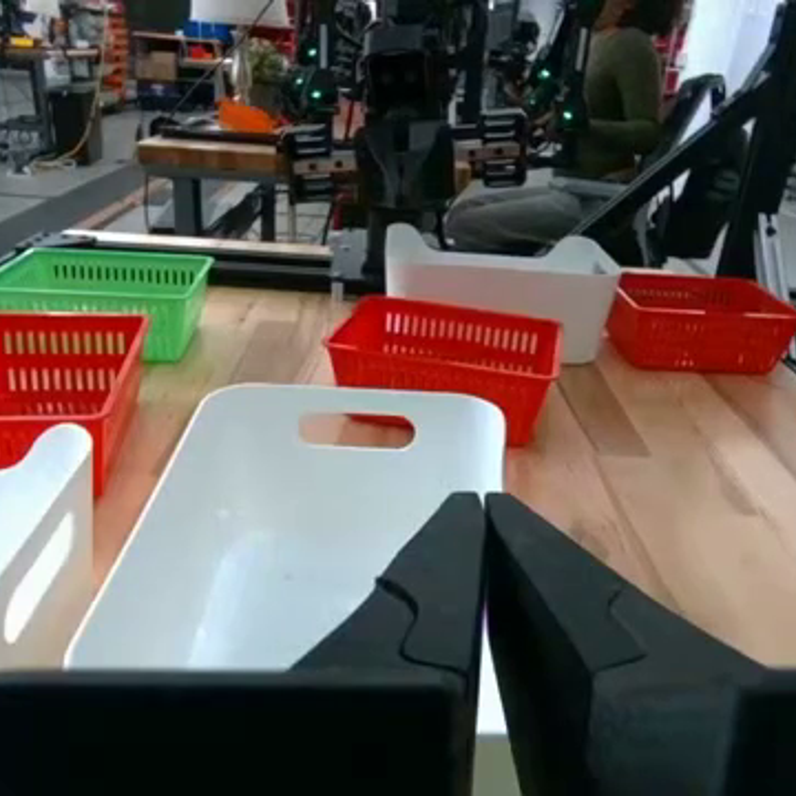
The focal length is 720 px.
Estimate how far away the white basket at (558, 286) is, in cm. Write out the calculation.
Actual size ≈ 18.7 cm
Edges: (387, 247), (608, 310)
Apparent size = √((608 - 387)² + (310 - 247)²) = 230 px
Depth = focal length × actual size / apparent size = 720 × 18.7 / 230 = 58.5 cm
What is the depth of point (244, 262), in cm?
75.3
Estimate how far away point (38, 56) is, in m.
4.81
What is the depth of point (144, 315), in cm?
47.4
